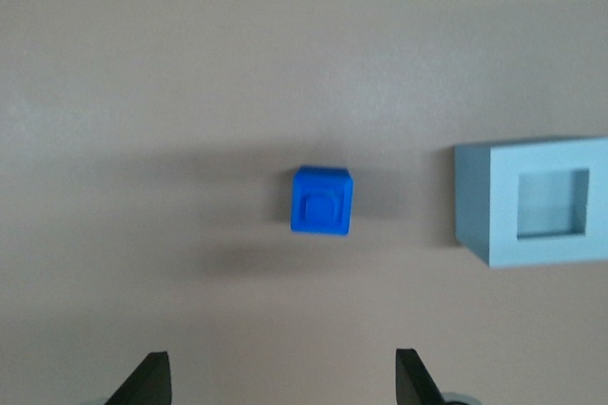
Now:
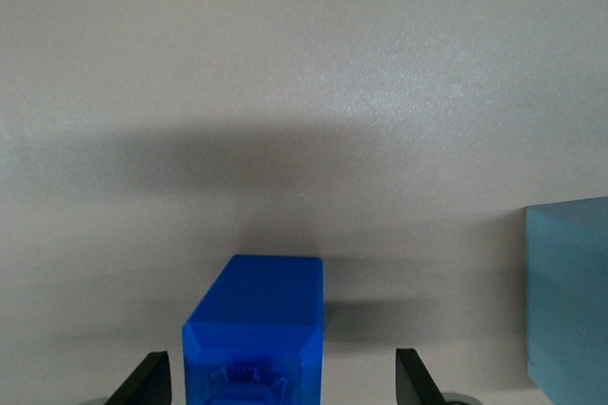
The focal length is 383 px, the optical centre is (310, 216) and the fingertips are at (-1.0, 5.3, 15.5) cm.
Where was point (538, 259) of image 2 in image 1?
[460, 170]
